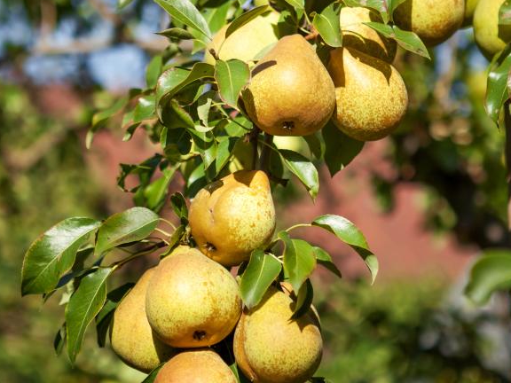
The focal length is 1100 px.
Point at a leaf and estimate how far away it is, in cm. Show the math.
Location: (84, 308)
Opposite edges: (68, 358), (100, 268)
Apparent size = sqrt((100 - 68)^2 + (358 - 268)^2) = 96 px
True size: about 7.6 cm
Depth = focal length * true size / apparent size = 1100 * 7.6 / 96 = 87.1 cm
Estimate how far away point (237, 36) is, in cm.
93.7
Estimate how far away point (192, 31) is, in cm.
91.7
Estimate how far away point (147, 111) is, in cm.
95.4
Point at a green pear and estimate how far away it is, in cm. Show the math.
Location: (137, 331)
Opposite edges: (141, 276), (143, 371)
Apparent size = sqrt((143 - 141)^2 + (371 - 276)^2) = 95 px
True size: about 7.5 cm
Depth = focal length * true size / apparent size = 1100 * 7.5 / 95 = 86.8 cm
